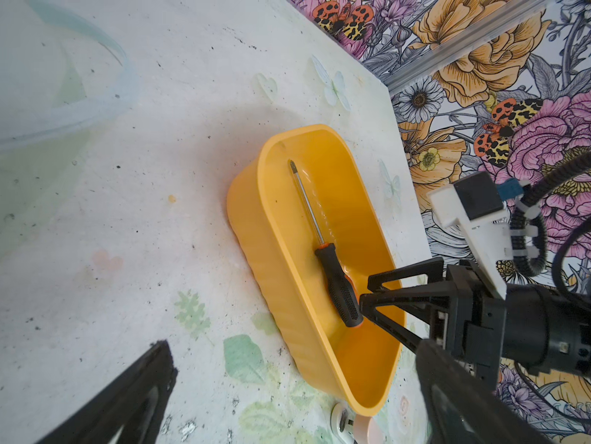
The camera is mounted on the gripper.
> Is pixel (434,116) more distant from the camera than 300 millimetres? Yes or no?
Yes.
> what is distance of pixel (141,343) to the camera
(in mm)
About 164 millimetres.
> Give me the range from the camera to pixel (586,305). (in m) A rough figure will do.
0.18 metres.
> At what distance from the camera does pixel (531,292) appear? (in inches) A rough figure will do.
Estimated at 8 inches.
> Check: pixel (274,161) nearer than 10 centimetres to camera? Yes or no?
No.
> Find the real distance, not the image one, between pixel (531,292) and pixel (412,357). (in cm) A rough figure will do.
About 30 centimetres.
